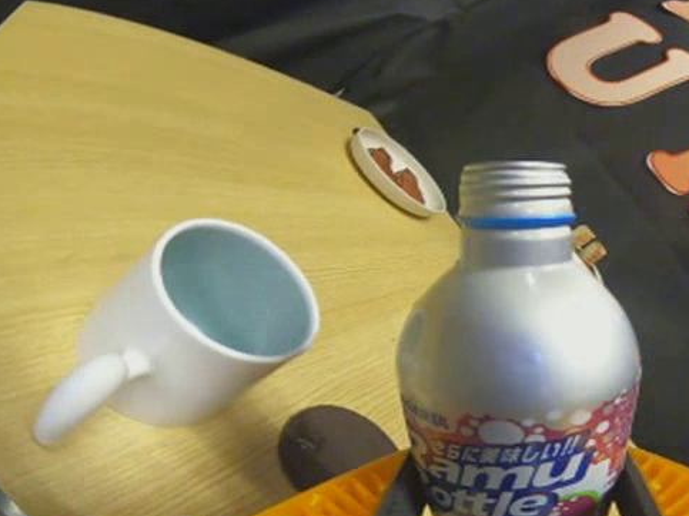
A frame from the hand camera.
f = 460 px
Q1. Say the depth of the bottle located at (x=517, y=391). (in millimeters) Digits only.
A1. 94

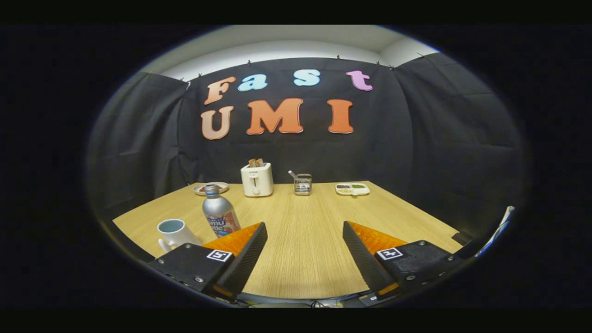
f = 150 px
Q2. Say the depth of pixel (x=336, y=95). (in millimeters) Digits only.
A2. 817

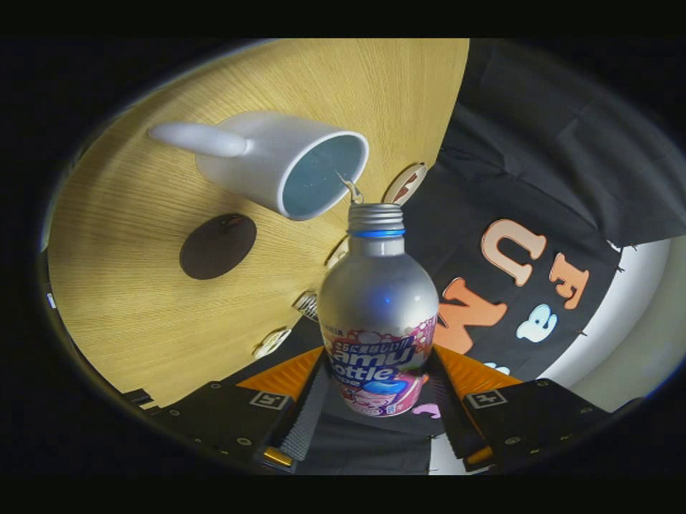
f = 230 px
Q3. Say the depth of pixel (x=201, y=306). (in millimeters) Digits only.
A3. 256

